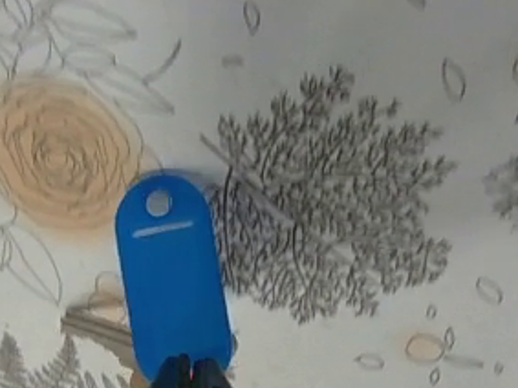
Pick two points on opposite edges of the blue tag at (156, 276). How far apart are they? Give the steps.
True size ≈ 2.1 cm
Edges: (123, 282), (219, 267)
Apparent size = √((219 - 123)² + (282 - 267)²) = 97 px
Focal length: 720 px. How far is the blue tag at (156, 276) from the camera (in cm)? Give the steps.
Depth = focal length × true size / apparent size = 720 × 2.1 / 97 = 15.6 cm
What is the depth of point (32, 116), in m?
0.16
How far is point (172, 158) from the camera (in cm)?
15.8
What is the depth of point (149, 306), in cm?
15.4
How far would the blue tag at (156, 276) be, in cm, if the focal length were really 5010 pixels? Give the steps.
Depth = focal length × true size / apparent size = 5010 × 2.1 / 97 = 108.5 cm
